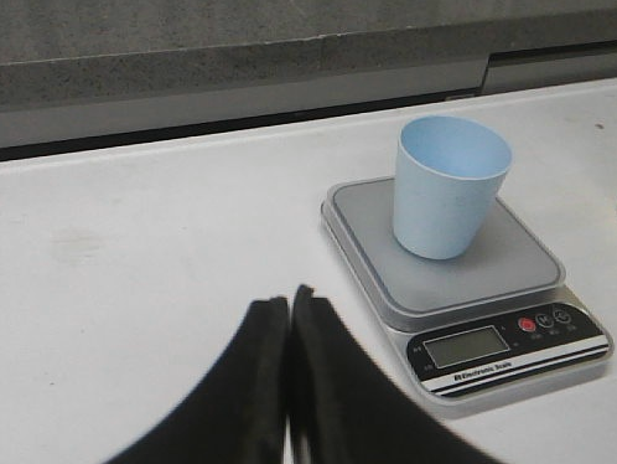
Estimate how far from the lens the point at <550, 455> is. 37.8 cm.
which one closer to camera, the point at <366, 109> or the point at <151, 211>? The point at <151, 211>.
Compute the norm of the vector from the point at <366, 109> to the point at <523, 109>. 18.2 cm.
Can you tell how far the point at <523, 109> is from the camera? 70.1 cm.
